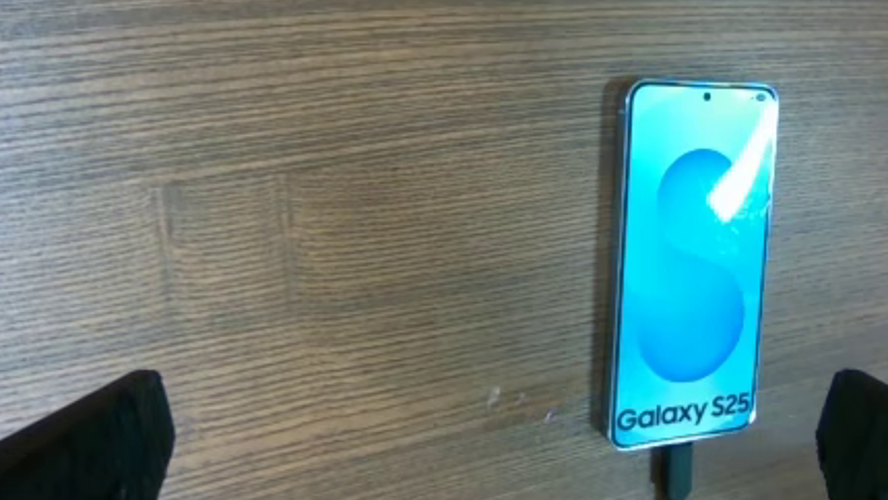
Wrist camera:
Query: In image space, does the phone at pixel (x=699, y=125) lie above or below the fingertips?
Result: above
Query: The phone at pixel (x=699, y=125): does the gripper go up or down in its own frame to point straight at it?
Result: down
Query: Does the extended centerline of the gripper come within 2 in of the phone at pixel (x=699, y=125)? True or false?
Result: false
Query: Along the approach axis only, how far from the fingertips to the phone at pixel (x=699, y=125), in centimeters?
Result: 17.0
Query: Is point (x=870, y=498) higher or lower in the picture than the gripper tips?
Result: lower
